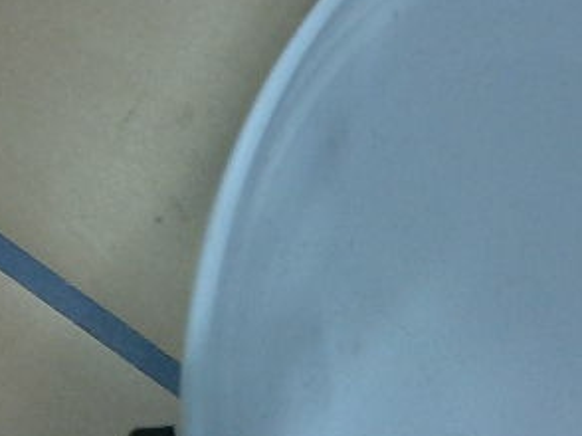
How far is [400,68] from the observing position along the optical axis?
188mm

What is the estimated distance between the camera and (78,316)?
11.13 inches

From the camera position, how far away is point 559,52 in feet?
0.69

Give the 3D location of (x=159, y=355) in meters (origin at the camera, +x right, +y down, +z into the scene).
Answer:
(-0.040, 0.042, 0.286)

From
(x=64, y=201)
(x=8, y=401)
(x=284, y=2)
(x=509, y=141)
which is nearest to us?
(x=509, y=141)

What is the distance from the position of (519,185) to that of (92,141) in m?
0.12

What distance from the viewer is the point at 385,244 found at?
202 mm

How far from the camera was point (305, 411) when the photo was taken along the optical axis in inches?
7.60

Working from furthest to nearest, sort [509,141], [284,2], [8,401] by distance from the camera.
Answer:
[8,401]
[284,2]
[509,141]

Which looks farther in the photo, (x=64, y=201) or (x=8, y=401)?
(x=8, y=401)

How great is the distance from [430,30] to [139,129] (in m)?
0.10

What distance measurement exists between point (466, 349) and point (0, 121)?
0.14 meters

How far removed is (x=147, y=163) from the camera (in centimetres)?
26.6

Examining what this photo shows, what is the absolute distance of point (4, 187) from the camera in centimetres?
27.1

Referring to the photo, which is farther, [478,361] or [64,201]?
[64,201]

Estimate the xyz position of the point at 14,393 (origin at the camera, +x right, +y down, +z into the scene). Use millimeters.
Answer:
(-86, 54, 294)

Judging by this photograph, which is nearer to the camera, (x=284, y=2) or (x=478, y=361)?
(x=478, y=361)

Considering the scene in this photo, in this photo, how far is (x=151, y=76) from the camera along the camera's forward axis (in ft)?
0.84

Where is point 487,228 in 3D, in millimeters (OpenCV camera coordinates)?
(47, 3, 219)

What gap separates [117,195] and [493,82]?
118 mm

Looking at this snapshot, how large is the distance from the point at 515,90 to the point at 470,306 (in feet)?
0.17

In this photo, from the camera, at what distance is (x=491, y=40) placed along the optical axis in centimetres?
20.0

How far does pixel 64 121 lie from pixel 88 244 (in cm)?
3.8
